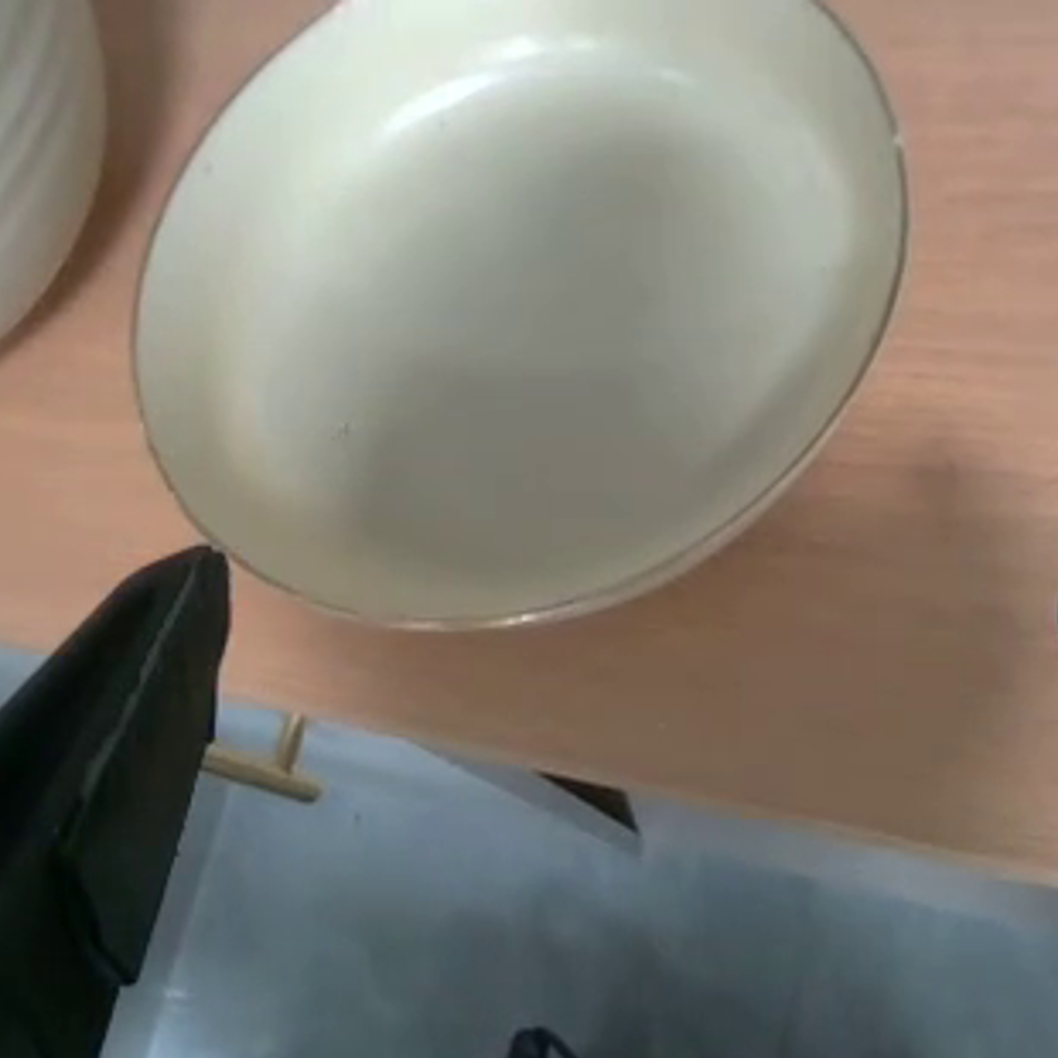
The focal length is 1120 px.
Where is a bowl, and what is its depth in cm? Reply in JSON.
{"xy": [527, 257], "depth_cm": 24.1}
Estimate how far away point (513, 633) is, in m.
0.211
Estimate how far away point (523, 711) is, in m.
0.206
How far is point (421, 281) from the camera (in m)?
0.244
